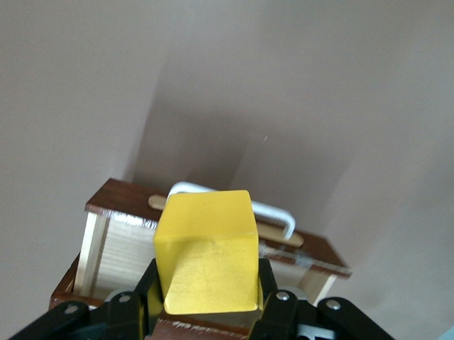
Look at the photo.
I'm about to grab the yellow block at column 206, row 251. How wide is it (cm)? 4.9 cm
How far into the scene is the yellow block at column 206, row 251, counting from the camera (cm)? 12.8 cm
